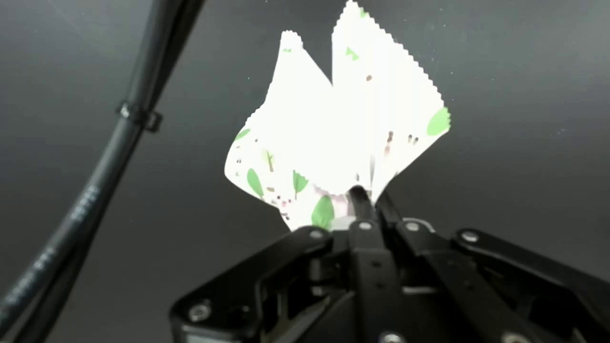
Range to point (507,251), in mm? 113 mm from the camera.
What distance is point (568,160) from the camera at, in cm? It's about 43.2 cm away.
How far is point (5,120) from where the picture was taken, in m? Close to 0.469 m.
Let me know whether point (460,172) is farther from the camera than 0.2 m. yes
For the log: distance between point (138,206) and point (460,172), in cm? That's roughly 42.6 cm.
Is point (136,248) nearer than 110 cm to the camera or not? yes
